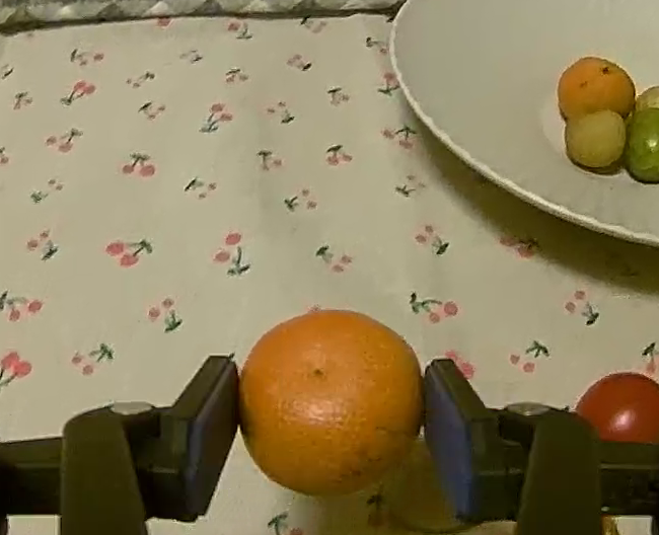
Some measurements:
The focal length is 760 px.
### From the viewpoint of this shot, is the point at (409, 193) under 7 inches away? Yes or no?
No.

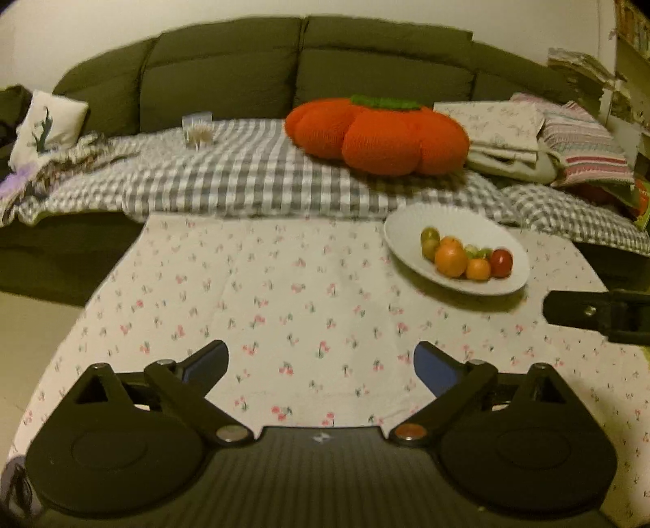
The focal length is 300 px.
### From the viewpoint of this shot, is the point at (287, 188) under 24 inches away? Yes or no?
Yes.

